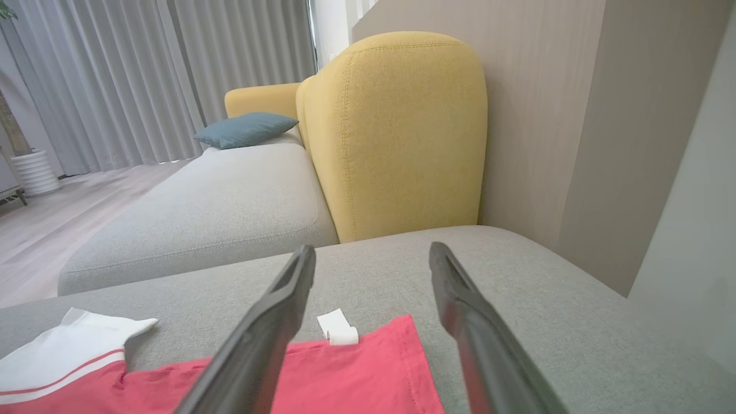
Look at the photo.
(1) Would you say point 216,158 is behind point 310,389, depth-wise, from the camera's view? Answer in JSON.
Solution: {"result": true}
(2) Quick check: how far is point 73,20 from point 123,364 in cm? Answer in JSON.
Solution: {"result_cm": 412.8}
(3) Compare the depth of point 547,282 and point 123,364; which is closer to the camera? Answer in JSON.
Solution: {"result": "point 123,364"}
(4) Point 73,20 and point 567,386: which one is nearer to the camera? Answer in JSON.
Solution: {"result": "point 567,386"}
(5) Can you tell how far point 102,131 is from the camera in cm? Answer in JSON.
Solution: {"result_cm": 297.7}
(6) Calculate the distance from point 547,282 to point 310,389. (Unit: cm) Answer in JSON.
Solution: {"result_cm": 28.9}
